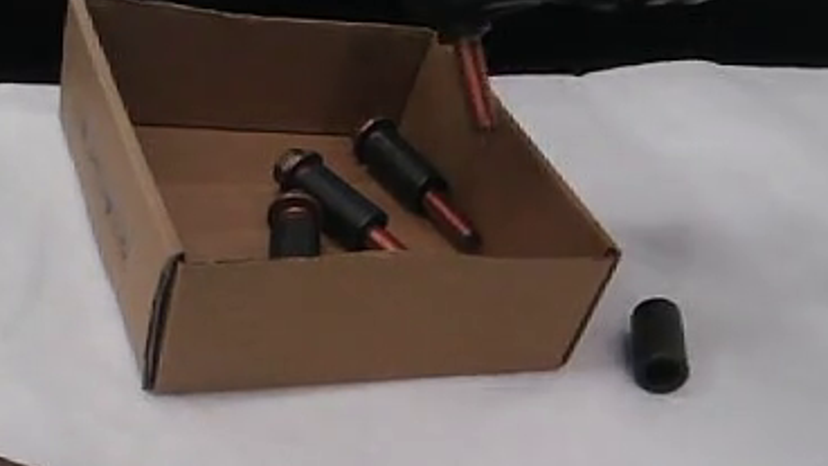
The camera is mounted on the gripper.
<question>Ignore everything else; how wide is the cardboard box, in centimetres? Just the number.</question>
<answer>16.7</answer>
<question>Set the gripper width for the loose black sleeve: how wide is it, in centimetres? Just the number.</question>
<answer>2.0</answer>
<question>How far does the camera sit from the cardboard box, in centimetres? Just the number.</question>
<answer>33.8</answer>
